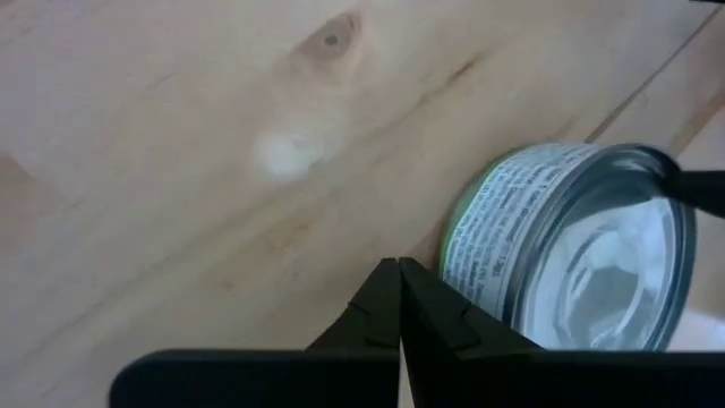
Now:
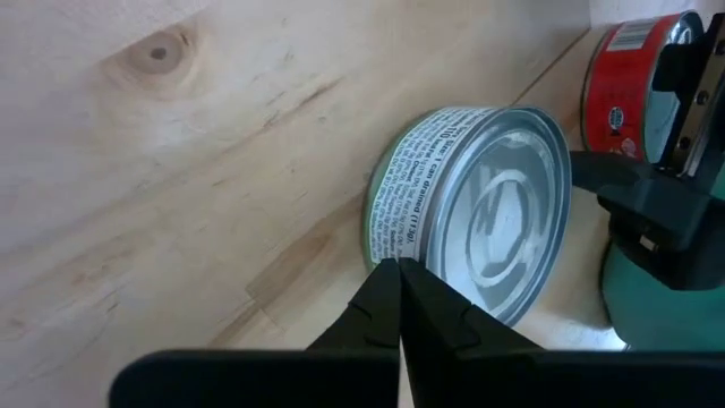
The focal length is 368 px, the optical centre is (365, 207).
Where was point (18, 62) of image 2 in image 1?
[233, 60]
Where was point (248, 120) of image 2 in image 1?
[404, 97]
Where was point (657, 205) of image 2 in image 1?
out of view
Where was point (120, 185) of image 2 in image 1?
[302, 163]
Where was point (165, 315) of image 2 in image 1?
[336, 284]
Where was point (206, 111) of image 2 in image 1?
[369, 91]
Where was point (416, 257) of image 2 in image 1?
moved
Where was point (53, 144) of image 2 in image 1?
[255, 129]
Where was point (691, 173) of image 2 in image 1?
out of view
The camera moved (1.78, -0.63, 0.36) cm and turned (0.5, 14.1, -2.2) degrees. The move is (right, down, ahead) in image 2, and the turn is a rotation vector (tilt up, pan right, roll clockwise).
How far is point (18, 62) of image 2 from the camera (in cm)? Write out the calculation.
In image 1: (233, 60)
Lens distortion: small
Corrected for the turn = (233, 60) rotated by (-0.5, -14.1, 2.2) degrees = (126, 37)
Disparity in x = 126 - 18 = 108 px
Pixels from centre = 126 - 365 = -239 px
Depth = (focal length * move right - pixels from centre * move ahead) / disparity = (368 * 1.78 - (-239) * 0.36) / 108 = (655.04 - (-86.04)) / 108 = 741.08 / 108 = 6.9 cm
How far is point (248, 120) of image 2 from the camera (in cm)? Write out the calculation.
In image 1: (404, 97)
Lens distortion: small
Corrected for the turn = (404, 97) rotated by (-0.5, -14.1, 2.2) degrees = (317, 100)
Disparity in x = 317 - 248 = 69 px
Pixels from centre = 317 - 365 = -48 px
Depth = (focal length * move right - pixels from centre * move ahead) / disparity = (368 * 1.78 - (-48) * 0.36) / 69 = (655.04 - (-17.28)) / 69 = 672.32 / 69 = 9.7 cm
